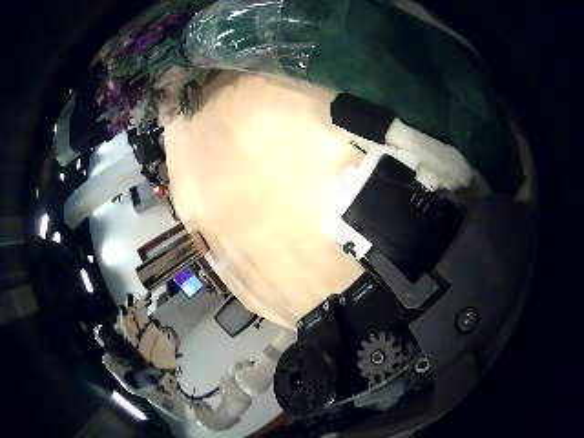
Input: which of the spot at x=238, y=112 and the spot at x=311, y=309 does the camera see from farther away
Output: the spot at x=311, y=309
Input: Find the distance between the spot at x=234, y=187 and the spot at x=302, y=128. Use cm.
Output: 11.7 cm
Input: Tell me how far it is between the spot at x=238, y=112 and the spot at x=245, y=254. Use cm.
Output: 23.3 cm
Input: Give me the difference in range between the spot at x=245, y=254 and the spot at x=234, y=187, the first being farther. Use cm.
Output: 8.8 cm
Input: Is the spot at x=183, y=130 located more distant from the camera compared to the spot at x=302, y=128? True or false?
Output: true
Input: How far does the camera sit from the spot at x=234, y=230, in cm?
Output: 23.3 cm
